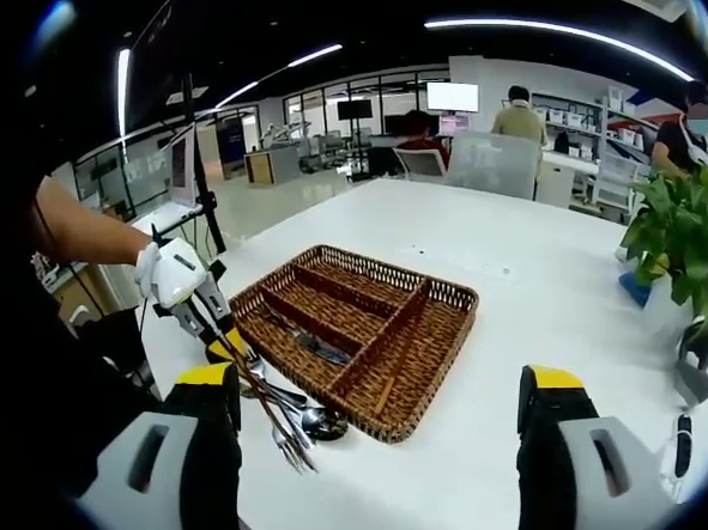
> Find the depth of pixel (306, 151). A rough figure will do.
529 cm, roughly.
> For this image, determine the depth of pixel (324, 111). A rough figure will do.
I'd say 543 cm.
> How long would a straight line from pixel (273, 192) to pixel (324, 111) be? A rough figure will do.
The distance is about 277 cm.
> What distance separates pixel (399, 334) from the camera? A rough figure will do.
The camera is 37 cm from pixel (399, 334).
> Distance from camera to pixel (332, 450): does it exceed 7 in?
yes
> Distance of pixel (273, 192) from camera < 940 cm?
yes
